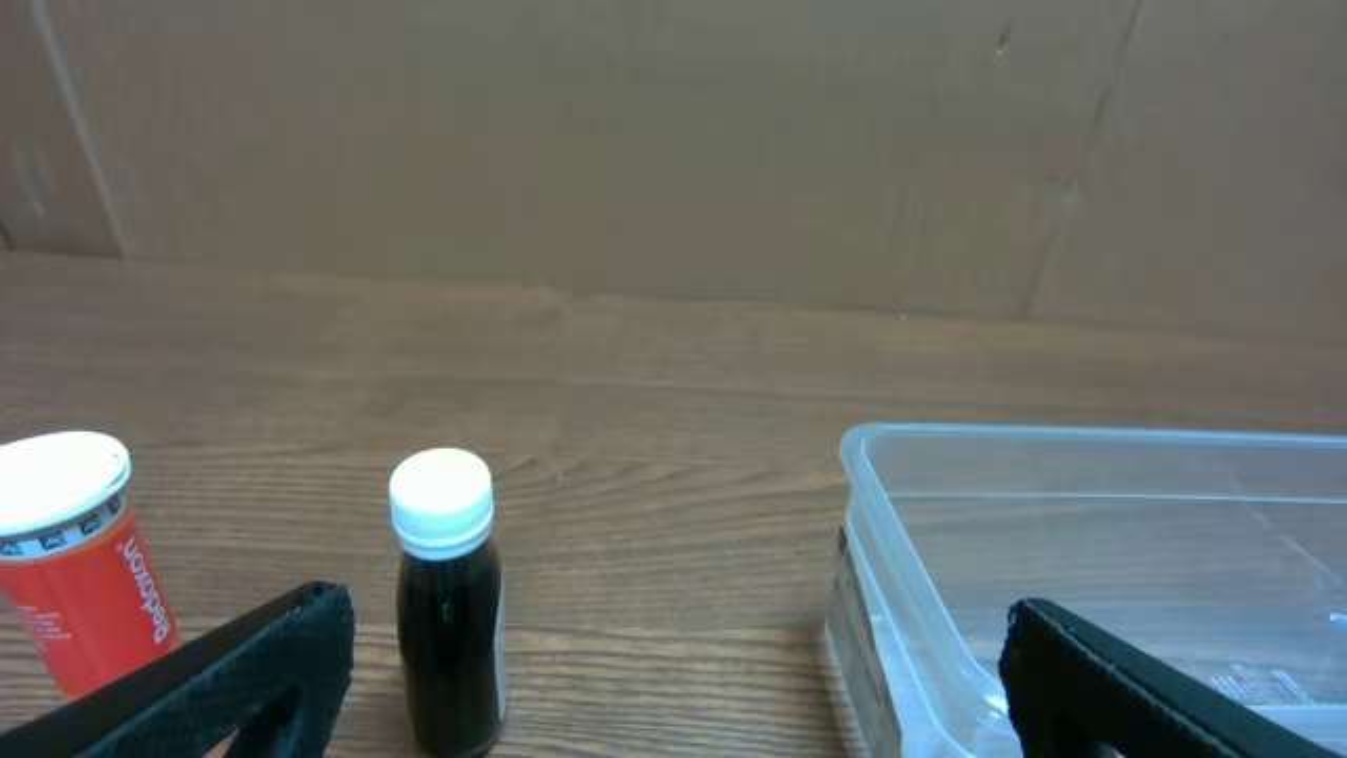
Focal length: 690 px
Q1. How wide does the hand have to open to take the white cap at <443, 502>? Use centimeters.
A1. A gripper closing on the white cap at <443, 502> needs an opening of about 2.9cm.

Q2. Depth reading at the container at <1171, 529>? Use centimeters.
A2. By my estimate, the container at <1171, 529> is 35.5cm from the camera.

